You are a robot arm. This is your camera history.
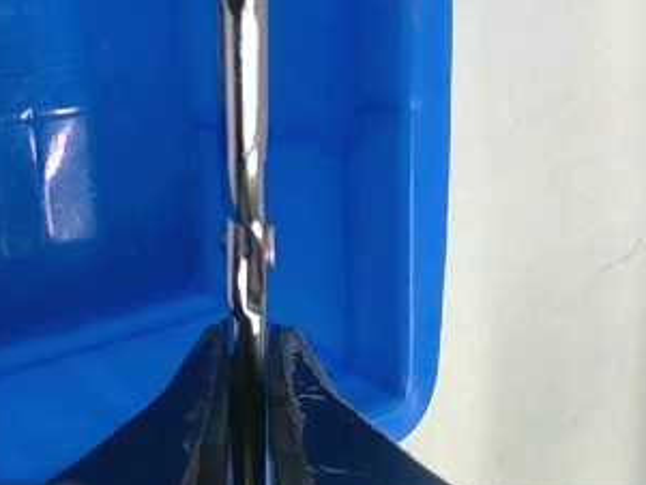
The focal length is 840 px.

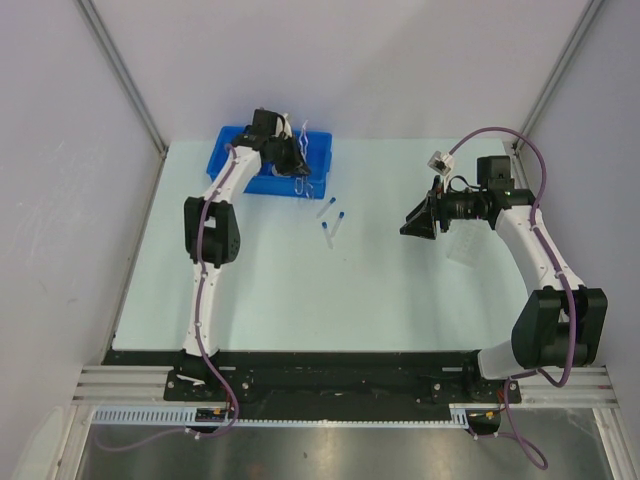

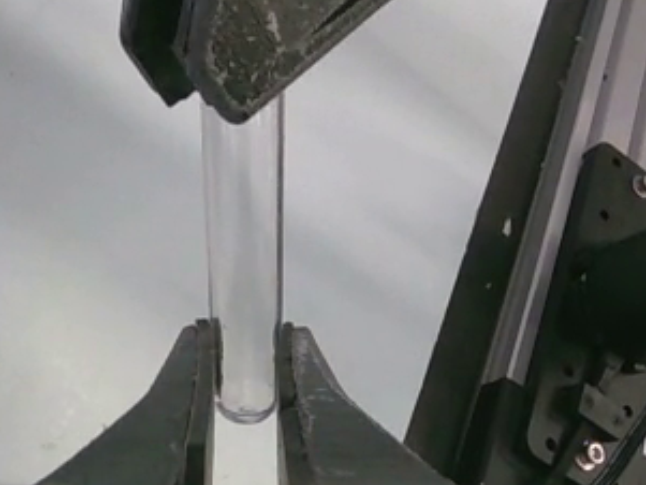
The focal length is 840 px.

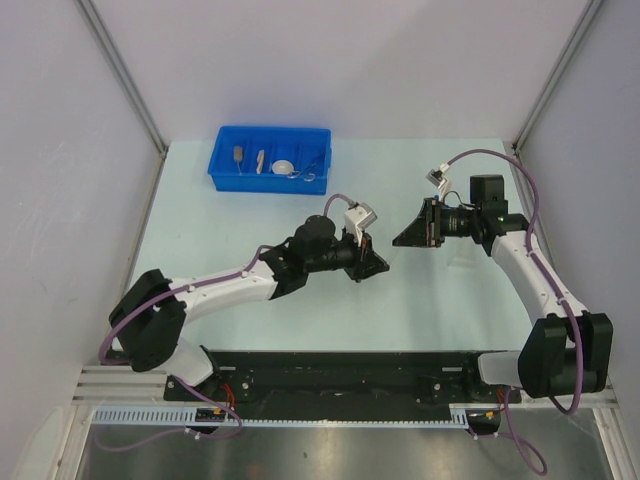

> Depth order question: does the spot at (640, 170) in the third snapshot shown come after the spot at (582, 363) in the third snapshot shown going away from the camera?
yes
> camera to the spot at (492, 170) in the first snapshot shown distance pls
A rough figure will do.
12 in
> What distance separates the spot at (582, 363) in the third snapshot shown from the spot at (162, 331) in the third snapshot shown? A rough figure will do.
8 in
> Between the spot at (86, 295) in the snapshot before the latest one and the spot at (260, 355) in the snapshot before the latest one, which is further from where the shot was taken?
the spot at (86, 295) in the snapshot before the latest one
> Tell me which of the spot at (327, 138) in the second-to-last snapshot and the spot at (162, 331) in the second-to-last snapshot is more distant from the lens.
the spot at (327, 138) in the second-to-last snapshot
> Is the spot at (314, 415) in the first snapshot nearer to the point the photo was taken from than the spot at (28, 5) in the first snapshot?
yes
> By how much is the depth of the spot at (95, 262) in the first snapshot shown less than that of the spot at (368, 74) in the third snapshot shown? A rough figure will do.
9 in
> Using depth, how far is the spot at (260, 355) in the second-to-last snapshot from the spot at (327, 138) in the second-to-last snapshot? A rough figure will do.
11 in
